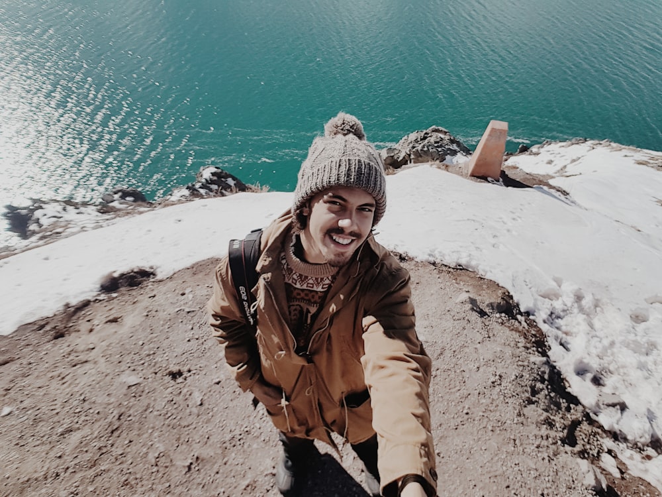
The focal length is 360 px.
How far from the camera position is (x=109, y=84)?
33656 mm

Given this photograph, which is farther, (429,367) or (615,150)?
(615,150)

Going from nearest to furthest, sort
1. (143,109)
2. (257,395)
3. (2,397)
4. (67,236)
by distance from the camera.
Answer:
(257,395) < (2,397) < (67,236) < (143,109)

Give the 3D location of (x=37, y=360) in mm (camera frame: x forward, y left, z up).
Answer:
(4430, 3634, -1381)

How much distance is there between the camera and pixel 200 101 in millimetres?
34250

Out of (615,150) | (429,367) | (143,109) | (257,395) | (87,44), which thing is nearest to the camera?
(429,367)

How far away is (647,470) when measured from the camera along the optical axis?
365cm

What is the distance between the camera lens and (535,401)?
13.4 ft

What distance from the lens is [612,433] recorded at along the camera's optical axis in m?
3.98

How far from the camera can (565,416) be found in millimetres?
4020

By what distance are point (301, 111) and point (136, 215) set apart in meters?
28.4

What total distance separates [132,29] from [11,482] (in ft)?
176

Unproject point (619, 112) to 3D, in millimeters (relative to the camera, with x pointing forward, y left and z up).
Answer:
(33406, -26909, 12636)

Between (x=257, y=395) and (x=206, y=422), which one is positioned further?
(x=206, y=422)

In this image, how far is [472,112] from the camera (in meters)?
34.0

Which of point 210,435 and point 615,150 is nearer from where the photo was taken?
point 210,435

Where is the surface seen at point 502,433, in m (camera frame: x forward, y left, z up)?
(3.74, -1.79, -1.93)

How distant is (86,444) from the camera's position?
357 cm

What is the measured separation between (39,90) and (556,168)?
1589 inches

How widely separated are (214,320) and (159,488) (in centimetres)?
205

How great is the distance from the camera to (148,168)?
91.3 ft

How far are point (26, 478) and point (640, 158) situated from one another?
2152 cm

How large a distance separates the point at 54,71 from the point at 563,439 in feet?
149
